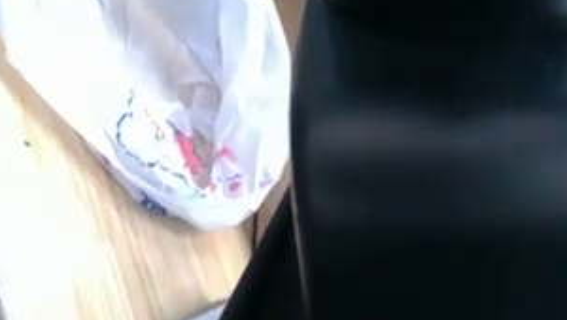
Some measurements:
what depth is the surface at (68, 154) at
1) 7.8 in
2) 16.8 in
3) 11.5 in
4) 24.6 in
2)
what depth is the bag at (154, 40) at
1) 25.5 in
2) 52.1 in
1)
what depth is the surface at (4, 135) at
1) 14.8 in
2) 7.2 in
1)
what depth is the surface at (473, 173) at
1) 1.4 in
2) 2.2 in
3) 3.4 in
2)
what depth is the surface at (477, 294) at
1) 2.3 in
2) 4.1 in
1)
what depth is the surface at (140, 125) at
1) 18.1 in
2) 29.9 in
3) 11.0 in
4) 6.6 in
1)
